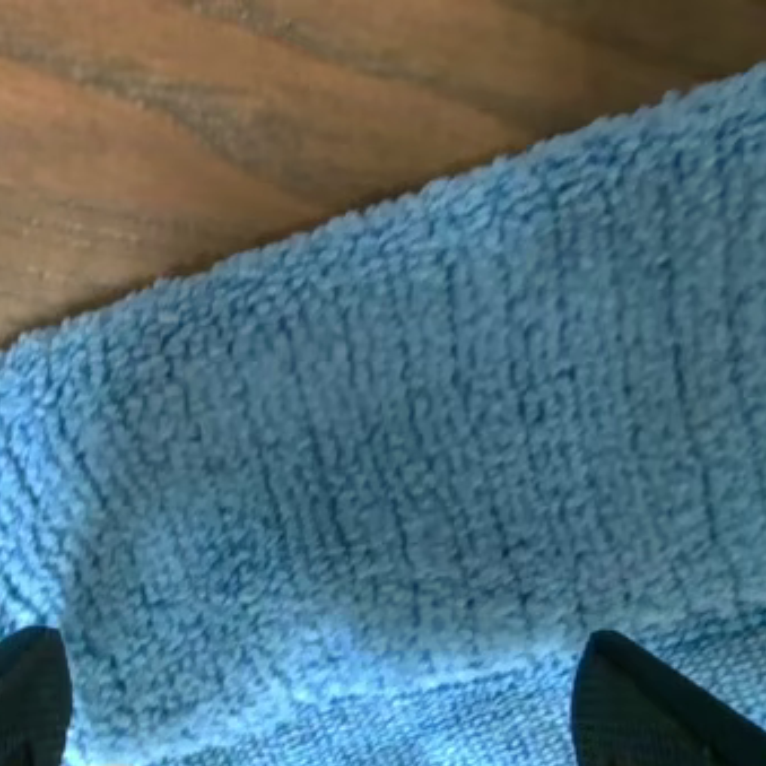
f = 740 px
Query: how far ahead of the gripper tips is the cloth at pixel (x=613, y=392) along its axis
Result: About 0.8 inches.
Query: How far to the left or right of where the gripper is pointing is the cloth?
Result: 1.6 inches to the right.
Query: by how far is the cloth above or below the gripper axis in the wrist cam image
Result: 1.2 inches up.
